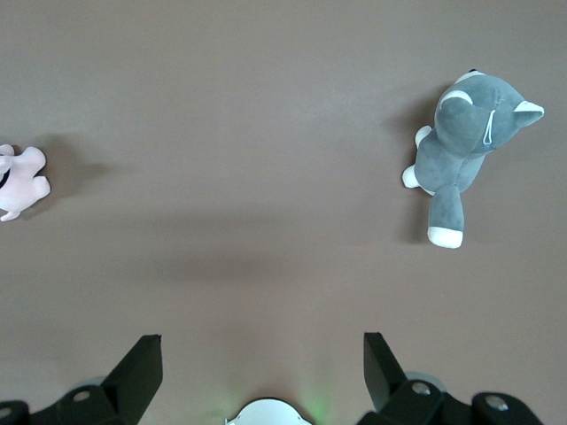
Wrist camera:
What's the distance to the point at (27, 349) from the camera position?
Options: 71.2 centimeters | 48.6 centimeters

71.2 centimeters

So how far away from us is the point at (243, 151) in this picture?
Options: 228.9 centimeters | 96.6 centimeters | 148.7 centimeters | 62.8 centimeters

62.8 centimeters

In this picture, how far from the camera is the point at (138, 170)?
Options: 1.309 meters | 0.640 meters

0.640 meters

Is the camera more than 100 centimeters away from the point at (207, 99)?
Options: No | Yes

No

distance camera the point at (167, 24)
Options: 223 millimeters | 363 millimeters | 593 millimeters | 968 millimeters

593 millimeters

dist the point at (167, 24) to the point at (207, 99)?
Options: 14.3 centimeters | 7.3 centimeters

14.3 centimeters

